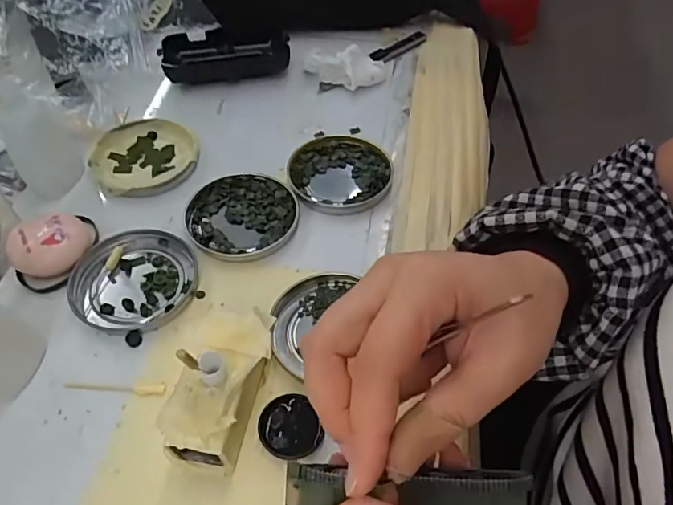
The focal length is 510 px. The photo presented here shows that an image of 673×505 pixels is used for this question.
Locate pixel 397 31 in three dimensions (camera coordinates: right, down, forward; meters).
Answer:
(0.062, -0.218, 0.538)

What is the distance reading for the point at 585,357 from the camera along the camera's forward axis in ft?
0.786

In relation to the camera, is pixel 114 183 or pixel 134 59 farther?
pixel 134 59

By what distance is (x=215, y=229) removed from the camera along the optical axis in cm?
37.1

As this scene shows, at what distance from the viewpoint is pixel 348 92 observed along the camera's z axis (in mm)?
479

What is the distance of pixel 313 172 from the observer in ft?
1.337

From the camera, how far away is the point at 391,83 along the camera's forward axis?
486 mm

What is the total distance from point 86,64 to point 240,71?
0.435 feet

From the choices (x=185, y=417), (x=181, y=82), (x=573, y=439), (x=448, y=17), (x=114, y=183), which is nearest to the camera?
(x=185, y=417)

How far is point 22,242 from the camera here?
33.5 cm

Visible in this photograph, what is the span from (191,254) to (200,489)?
158 millimetres

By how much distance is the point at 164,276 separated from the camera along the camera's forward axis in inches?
13.44

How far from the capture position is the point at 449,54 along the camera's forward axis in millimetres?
516

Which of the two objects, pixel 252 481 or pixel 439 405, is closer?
pixel 439 405

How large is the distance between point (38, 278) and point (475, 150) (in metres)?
0.343

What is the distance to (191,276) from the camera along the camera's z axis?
13.54 inches

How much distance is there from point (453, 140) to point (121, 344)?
1.000 ft

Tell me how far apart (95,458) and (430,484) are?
18.6 cm

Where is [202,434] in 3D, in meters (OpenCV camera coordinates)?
(-0.064, 0.088, 0.239)

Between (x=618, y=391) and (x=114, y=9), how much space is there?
0.526 meters

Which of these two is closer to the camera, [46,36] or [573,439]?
[573,439]

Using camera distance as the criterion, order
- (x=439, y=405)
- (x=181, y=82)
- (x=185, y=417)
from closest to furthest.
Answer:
1. (x=439, y=405)
2. (x=185, y=417)
3. (x=181, y=82)

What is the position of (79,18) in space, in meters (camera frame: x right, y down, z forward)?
(-0.230, -0.206, 0.490)
